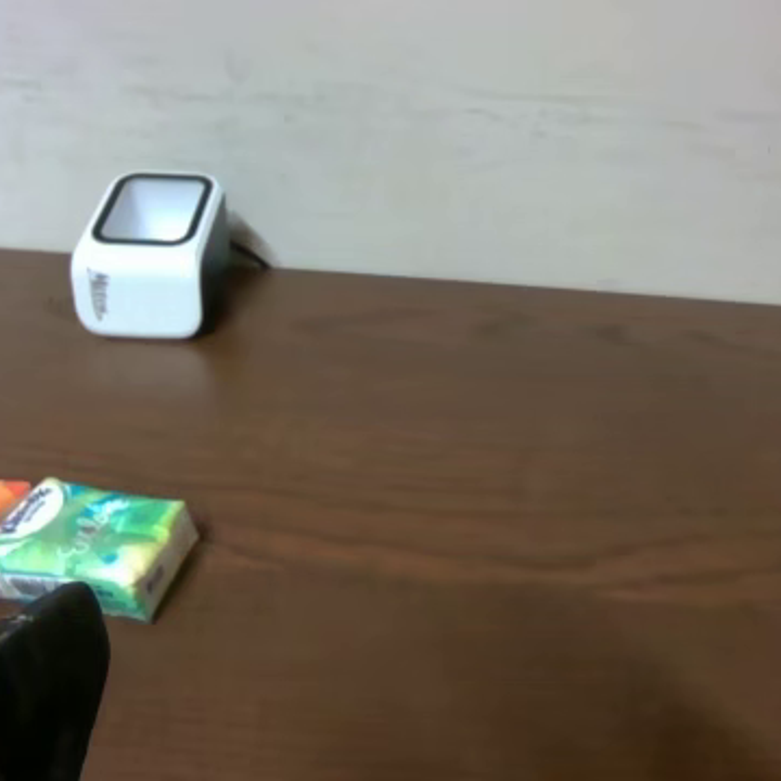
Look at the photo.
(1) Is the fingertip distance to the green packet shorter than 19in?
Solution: yes
